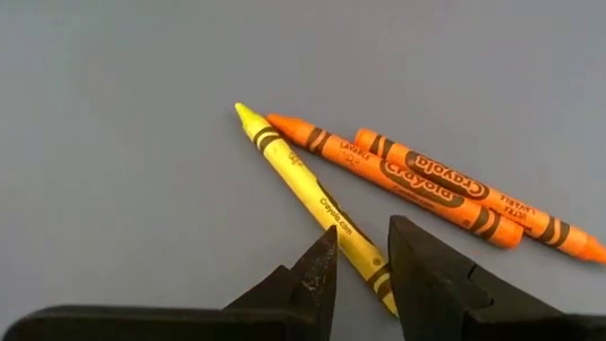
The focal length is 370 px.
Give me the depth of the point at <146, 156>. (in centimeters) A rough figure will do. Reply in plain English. Estimated at 13 centimeters.
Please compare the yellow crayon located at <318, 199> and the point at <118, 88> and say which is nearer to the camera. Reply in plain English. The yellow crayon located at <318, 199> is in front.
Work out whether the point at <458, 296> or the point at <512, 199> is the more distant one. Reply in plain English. The point at <512, 199>, I'd say.
